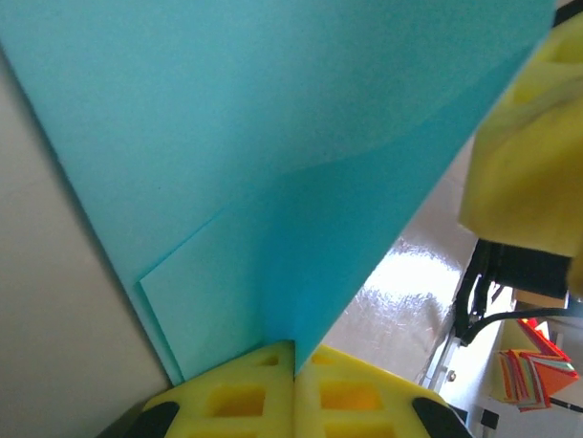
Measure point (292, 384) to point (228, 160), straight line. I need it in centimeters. Straight line: 4.3cm.
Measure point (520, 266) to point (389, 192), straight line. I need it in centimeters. Straight line: 33.5cm.
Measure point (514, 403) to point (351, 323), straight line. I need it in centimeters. Straight line: 72.9cm.
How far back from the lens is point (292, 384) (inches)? Point (292, 384) sits about 2.7in away.
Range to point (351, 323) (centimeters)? Looks like 13.8cm.
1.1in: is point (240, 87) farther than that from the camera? Yes.
